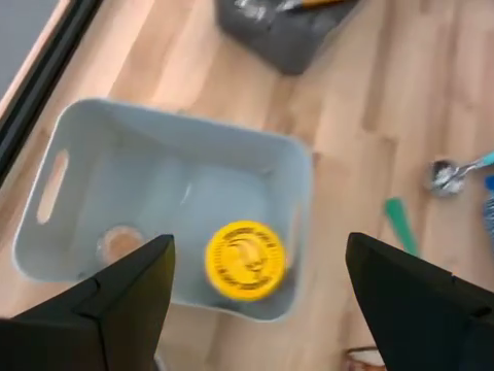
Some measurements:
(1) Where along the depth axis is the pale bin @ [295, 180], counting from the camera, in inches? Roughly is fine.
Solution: The camera is 11 in from the pale bin @ [295, 180].
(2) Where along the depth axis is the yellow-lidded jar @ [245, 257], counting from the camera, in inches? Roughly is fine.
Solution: The camera is 8 in from the yellow-lidded jar @ [245, 257].
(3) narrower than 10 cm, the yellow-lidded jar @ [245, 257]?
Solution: yes
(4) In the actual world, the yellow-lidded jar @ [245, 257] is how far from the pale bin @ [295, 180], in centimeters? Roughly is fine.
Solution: It's about 10 cm.
